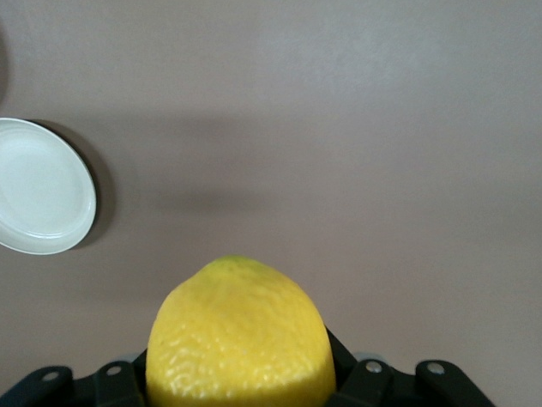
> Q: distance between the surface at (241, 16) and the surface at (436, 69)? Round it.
0.25m.
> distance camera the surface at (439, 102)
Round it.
0.42m.
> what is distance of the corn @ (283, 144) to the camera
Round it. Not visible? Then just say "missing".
missing
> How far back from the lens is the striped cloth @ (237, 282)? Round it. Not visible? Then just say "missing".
missing
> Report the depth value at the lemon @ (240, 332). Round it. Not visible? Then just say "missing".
0.11m.
